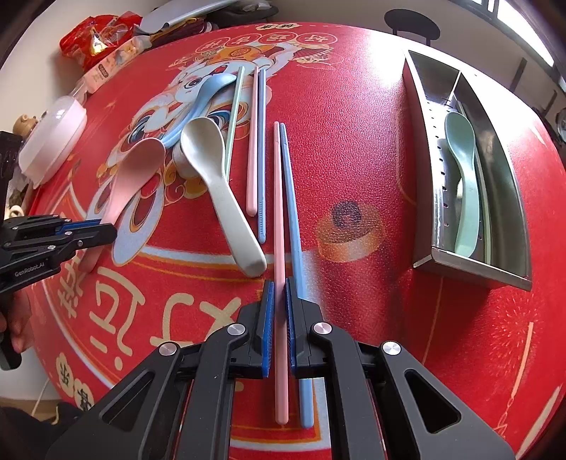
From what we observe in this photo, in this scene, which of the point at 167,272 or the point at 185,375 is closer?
the point at 185,375

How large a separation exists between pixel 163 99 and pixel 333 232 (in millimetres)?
299

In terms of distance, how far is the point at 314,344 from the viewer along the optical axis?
0.242 ft

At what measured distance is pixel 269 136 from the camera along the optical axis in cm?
17.4

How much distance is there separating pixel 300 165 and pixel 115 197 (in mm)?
165

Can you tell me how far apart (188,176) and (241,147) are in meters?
0.05

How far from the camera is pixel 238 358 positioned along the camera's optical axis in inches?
2.64

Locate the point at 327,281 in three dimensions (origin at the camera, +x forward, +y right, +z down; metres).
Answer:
(0.127, 0.029, 0.028)

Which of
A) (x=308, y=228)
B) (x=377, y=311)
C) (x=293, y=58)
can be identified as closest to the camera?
(x=377, y=311)

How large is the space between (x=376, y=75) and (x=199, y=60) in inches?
11.84

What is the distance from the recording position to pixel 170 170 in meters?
0.18

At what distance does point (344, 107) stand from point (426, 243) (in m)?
0.15

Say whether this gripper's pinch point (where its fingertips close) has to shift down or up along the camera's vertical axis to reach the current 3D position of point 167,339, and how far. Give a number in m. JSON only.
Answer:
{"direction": "down", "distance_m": 0.036}

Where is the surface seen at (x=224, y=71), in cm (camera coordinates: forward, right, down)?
(24.1, -7.8, -23.5)

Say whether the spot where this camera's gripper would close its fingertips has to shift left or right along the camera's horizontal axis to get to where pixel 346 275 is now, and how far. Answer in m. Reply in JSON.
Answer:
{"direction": "right", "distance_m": 0.040}

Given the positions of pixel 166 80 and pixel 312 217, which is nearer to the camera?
pixel 312 217

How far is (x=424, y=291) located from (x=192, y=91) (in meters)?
0.33

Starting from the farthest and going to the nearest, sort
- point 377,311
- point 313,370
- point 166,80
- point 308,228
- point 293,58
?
point 166,80
point 293,58
point 308,228
point 377,311
point 313,370

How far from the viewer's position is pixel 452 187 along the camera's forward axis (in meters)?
0.14

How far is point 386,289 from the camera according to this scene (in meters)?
0.12

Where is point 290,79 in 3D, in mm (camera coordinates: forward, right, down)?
(207, 14, -181)

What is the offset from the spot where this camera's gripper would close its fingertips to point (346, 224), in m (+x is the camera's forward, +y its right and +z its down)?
(0.008, 0.043, -0.043)

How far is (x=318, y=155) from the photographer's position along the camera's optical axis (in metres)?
0.16

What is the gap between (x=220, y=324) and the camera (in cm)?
12.5

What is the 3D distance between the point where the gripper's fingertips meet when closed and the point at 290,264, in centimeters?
2.0

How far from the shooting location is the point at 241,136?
0.590 ft

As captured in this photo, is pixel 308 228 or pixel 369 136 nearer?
pixel 308 228
